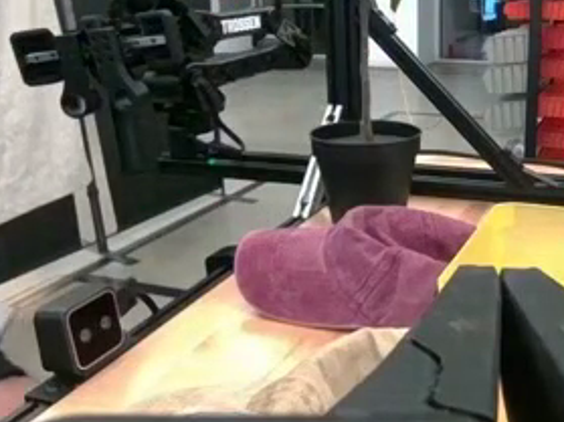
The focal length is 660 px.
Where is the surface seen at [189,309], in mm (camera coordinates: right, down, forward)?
(-68, 77, 544)

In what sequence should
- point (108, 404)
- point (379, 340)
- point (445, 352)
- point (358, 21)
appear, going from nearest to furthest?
1. point (445, 352)
2. point (379, 340)
3. point (108, 404)
4. point (358, 21)

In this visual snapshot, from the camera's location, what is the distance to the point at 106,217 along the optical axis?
10.111 ft

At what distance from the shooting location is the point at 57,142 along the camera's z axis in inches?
108.99

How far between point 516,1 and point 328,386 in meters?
2.270

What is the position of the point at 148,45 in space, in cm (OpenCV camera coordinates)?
(-15.6, -20.2, 83.0)

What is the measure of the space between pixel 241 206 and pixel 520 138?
1.579 meters

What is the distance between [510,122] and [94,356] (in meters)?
2.250

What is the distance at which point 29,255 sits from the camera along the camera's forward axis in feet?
9.224

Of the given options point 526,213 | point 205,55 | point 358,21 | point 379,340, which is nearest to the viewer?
point 379,340

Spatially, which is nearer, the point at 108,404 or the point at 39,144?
the point at 108,404

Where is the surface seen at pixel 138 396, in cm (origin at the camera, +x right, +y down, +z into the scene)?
(-8.5, 11.5, 44.2)

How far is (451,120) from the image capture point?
717 mm

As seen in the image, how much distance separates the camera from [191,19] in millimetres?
852

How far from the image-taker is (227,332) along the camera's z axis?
506 mm

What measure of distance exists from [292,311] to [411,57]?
1.160 ft

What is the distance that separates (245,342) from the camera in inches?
19.19

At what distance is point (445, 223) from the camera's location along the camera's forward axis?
52.9 centimetres

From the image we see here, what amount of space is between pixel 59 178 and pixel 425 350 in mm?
2878

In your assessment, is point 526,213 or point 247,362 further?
point 526,213

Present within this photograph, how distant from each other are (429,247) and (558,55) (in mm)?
1978

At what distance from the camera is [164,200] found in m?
3.364
